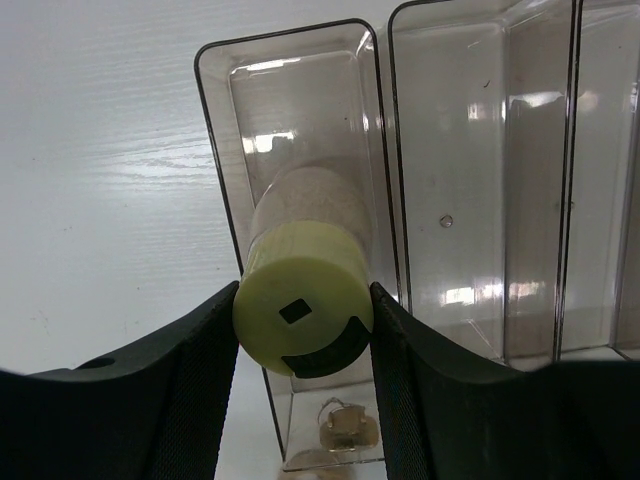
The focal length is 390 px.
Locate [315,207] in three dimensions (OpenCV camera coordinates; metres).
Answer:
(-0.002, -0.014, 0.154)

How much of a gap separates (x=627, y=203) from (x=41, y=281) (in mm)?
384

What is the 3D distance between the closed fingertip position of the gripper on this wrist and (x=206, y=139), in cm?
12.9

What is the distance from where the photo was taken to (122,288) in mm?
258

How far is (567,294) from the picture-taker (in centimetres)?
26.8

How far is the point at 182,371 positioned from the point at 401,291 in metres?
0.200

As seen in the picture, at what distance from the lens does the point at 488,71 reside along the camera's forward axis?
224 millimetres

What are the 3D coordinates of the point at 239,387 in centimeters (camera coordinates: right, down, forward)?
(-5.8, 10.4, 28.4)

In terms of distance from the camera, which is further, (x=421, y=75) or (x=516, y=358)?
(x=516, y=358)

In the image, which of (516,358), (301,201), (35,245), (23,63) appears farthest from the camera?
(516,358)

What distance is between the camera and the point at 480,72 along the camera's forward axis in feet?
0.736

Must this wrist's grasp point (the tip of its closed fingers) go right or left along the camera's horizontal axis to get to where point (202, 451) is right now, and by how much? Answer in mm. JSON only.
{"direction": "left", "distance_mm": 23}

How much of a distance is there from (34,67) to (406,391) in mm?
259

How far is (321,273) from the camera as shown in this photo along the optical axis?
119 mm

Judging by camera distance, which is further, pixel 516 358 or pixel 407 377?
pixel 516 358

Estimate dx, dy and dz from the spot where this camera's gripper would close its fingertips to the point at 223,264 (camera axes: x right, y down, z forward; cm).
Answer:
(-5.7, -0.3, 10.6)

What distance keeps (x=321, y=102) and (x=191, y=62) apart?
0.250ft

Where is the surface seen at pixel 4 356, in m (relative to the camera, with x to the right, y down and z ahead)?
(-0.219, 0.078, 0.270)

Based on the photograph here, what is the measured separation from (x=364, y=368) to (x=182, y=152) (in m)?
0.190

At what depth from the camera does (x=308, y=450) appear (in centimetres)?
23.4

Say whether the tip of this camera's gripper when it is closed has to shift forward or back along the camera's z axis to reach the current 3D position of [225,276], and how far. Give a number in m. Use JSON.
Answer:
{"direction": "forward", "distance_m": 0.108}

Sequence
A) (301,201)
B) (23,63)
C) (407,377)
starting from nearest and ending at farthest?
(407,377) < (301,201) < (23,63)

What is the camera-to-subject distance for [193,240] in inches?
9.82

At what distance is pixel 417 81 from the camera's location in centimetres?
22.5

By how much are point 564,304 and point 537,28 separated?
0.178 m

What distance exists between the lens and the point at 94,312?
0.861 ft
